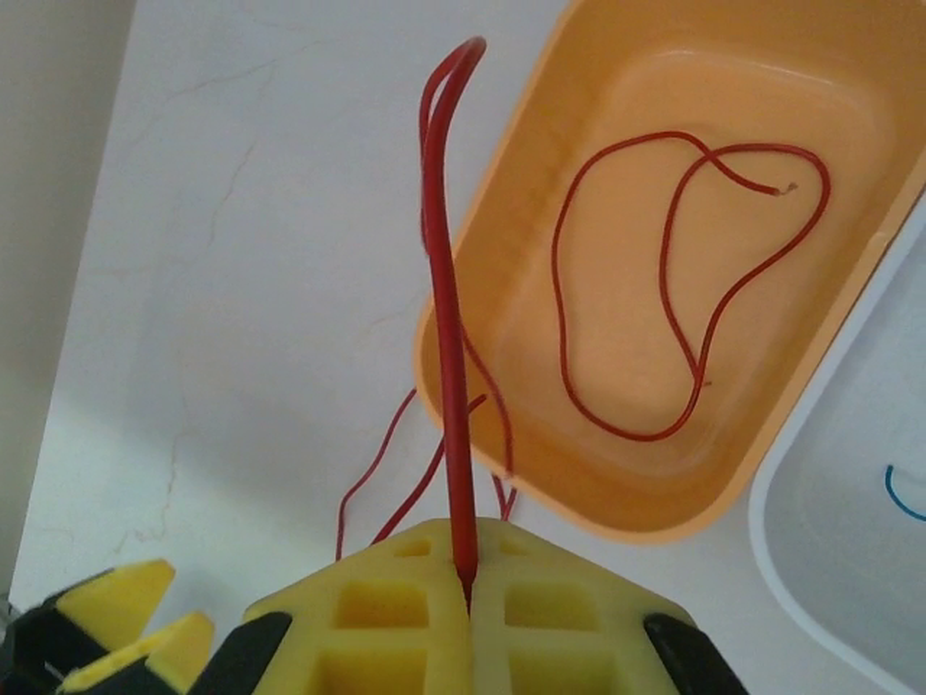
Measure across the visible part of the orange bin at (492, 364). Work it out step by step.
Real size ~ 16.3 cm
Edges: (506, 132), (846, 313)
Size in the image = sqrt((846 - 506)**2 + (313 - 132)**2) = 385 px
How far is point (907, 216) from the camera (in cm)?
19.8
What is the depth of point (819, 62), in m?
0.26
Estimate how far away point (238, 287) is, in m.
0.45
